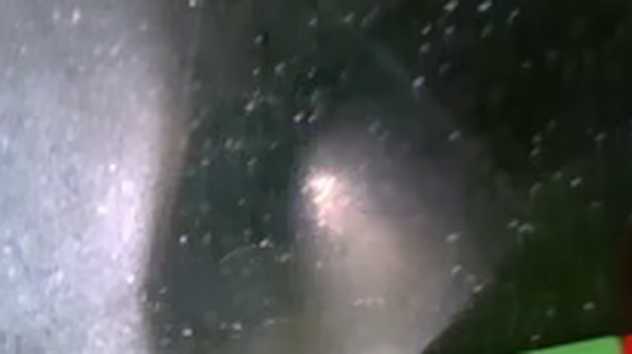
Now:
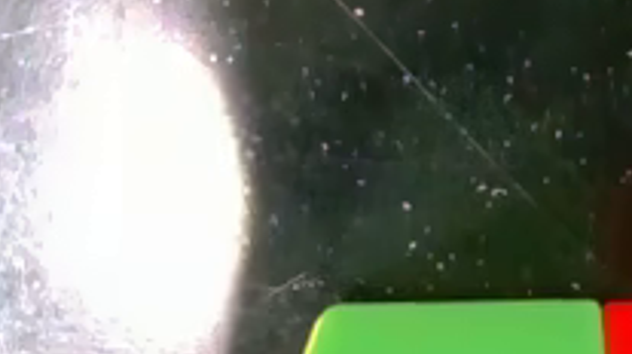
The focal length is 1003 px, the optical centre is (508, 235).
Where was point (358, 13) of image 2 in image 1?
[418, 83]
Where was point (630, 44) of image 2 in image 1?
out of view
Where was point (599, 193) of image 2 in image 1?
[609, 230]
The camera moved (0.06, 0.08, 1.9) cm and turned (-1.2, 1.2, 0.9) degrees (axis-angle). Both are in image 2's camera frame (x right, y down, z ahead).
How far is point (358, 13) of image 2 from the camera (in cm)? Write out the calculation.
In image 1: (418, 83)
Lens distortion: small
With the camera's turn undone = (418, 83) rotated by (1.2, -1.2, -0.9) degrees = (394, 63)
Shift in y = 63 − 13 = 50 px
Pixels from centre = 63 − 235 = -172 px
Depth = (focal length × move down − pixels from centre × move ahead) / shift = (1003 × 0.08 − (-172) × 1.9) / 50 = (80.24 − (-326.8)) / 50 = 407.04 / 50 = 8.1 cm
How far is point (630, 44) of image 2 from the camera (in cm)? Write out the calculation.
In image 1: out of view, so can't triangulate
Estimated depth ≈ 7.9 cm
